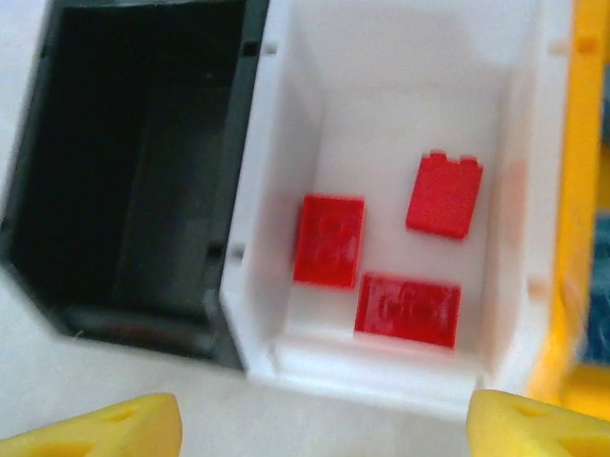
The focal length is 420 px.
[request] A card covers exactly one half of the image, left or right. Which half must it be if the black bin @ (119, 181) is showing?
A) left
B) right
[reply] B) right
[request] Which way should the camera pan to bring the yellow-orange bin @ (581, 159) to the centre of the view, right or left?
A) right
B) left
[reply] A) right
[request] Sliding the camera sideways to get the black bin @ (119, 181) out of the shot quickest, which way should it move, right or left?
A) right
B) left
[reply] A) right
